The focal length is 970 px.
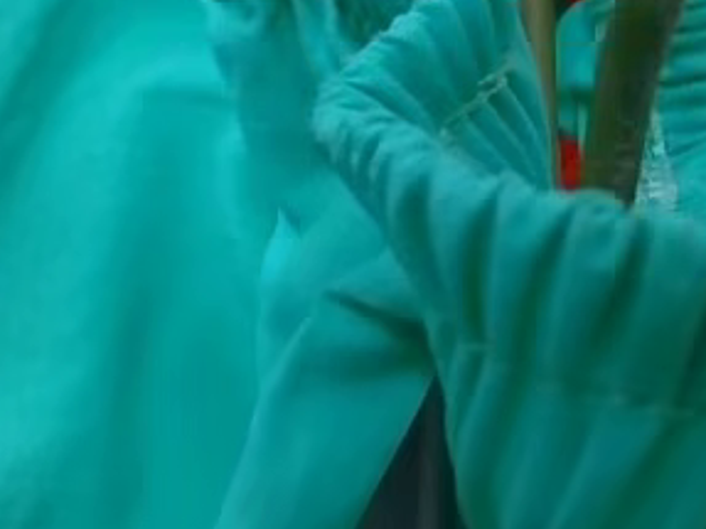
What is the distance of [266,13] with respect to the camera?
0.105m

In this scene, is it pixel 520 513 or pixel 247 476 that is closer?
pixel 520 513

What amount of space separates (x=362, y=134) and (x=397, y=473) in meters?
0.026

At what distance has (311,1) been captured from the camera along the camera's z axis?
0.330 ft

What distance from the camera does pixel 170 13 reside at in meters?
0.111

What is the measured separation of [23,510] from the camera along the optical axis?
3.82 inches

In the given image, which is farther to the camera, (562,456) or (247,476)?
(247,476)

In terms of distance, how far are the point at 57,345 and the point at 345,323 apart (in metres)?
0.033

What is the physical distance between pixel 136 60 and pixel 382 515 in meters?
0.062

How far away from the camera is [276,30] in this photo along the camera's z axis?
104mm

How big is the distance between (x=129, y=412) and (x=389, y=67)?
0.178 ft

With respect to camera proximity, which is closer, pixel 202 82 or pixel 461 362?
pixel 461 362

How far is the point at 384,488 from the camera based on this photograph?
0.234 ft

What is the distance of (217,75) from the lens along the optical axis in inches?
4.31

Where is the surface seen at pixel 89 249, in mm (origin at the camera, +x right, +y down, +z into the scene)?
(-27, -2, 104)

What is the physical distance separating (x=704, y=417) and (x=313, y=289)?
0.047m

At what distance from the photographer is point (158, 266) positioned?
0.348 ft

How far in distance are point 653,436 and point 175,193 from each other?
2.66 inches

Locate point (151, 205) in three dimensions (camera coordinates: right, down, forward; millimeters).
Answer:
(-21, -6, 107)

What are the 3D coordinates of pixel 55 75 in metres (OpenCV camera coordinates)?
(-0.032, -0.020, 0.107)

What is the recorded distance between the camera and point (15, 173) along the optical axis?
0.343 feet
